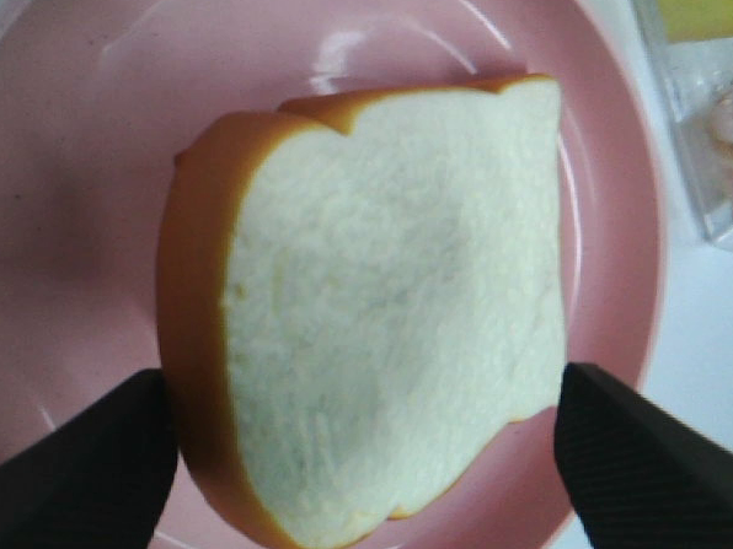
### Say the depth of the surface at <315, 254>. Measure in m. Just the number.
0.110

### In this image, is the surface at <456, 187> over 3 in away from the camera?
yes

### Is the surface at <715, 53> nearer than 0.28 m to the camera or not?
yes

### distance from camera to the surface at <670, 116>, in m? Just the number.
0.247

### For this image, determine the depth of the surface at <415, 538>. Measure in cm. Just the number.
20.3

